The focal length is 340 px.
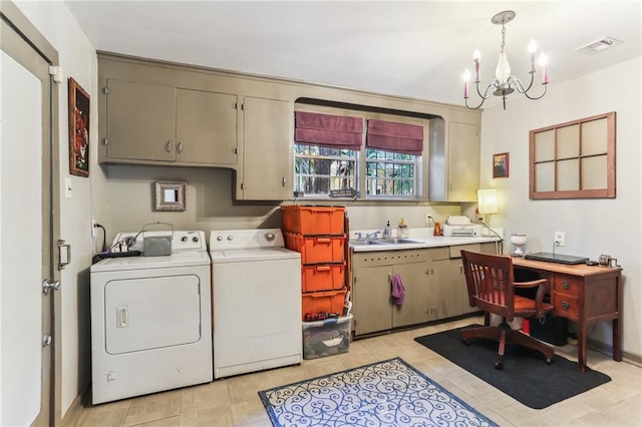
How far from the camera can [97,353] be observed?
2.15m

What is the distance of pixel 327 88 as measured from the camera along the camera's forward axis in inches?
131

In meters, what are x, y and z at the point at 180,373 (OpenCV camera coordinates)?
(-0.97, 1.10, 2.32)

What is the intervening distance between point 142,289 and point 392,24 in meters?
2.38

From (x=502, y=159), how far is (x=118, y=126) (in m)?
3.83

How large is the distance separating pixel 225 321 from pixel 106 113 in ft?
5.96

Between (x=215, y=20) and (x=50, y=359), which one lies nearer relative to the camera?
(x=50, y=359)

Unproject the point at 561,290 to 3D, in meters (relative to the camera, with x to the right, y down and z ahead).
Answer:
(1.89, 0.60, 2.65)

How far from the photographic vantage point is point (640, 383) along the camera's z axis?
237 cm

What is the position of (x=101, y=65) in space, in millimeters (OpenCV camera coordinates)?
(-1666, -1125, 2561)

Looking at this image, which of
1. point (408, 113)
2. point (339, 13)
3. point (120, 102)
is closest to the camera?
point (339, 13)

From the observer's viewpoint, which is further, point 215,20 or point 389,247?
point 389,247

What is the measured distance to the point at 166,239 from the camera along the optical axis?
2.68 metres

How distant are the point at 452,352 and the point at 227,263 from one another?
2.04m

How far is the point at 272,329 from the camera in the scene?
2605mm

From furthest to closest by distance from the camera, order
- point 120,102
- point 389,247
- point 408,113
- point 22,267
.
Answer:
1. point 408,113
2. point 389,247
3. point 120,102
4. point 22,267

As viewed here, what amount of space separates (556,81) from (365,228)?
2.29 metres

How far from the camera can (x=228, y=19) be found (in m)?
2.12

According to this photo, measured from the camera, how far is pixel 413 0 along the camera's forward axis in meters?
1.90

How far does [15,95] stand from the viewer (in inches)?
54.4

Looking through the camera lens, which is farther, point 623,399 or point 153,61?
point 153,61

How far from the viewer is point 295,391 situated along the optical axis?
2303 millimetres

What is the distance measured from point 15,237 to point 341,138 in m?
2.82
